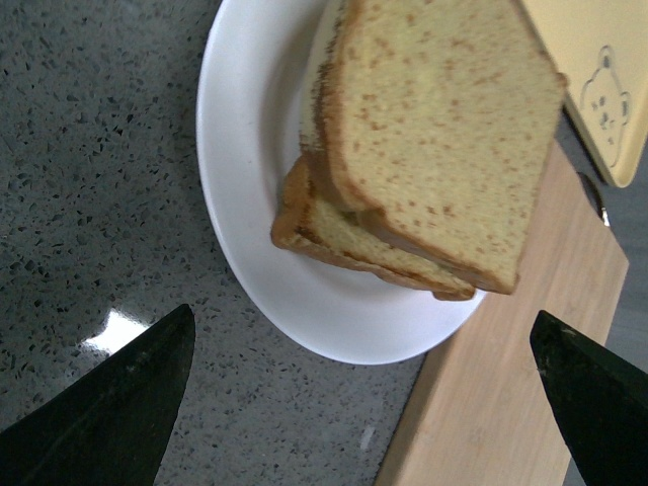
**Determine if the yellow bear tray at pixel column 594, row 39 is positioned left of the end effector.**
no

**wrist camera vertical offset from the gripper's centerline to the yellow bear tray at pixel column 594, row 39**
The TCP, moving up or down in the tool frame to center on the yellow bear tray at pixel column 594, row 39, needs to go 50mm up.

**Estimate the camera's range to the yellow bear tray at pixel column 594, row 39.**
Along the camera's viewing axis, the yellow bear tray at pixel column 594, row 39 is 357mm out.

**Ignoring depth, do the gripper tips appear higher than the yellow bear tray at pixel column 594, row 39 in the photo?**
No.

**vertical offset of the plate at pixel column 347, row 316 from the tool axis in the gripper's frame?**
The up/down move of the end effector in its own frame that lines it up with the plate at pixel column 347, row 316 is 49mm down.

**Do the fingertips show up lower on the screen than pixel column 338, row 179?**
Yes.

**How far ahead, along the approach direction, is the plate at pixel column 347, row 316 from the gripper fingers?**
Only counting the approach direction, the plate at pixel column 347, row 316 is forward of the fingertip plane by 62mm.

